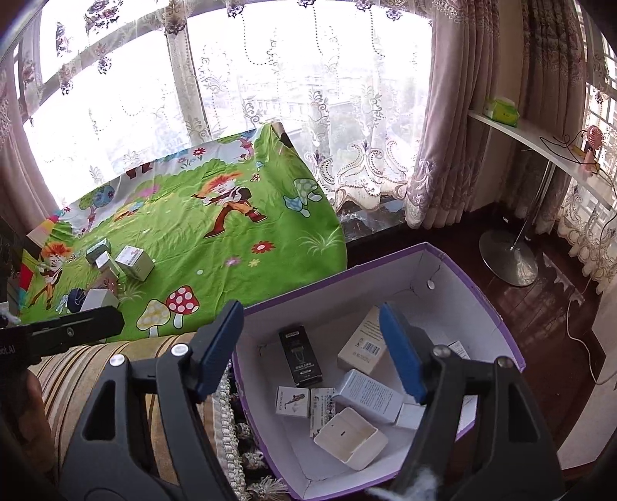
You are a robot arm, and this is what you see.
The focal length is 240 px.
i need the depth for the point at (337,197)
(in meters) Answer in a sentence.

The estimated depth of the point at (337,197) from the camera is 1.078 m.

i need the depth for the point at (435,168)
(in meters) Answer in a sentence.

The estimated depth of the point at (435,168) from the camera is 0.871 m.

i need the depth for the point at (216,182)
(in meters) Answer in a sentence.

The estimated depth of the point at (216,182) from the camera is 0.563 m.

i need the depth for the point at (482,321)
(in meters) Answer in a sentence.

The estimated depth of the point at (482,321) from the camera is 0.246 m.

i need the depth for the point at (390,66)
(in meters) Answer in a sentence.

The estimated depth of the point at (390,66) from the camera is 0.687 m.

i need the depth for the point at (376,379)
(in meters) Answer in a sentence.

The estimated depth of the point at (376,379) from the camera is 0.285 m.

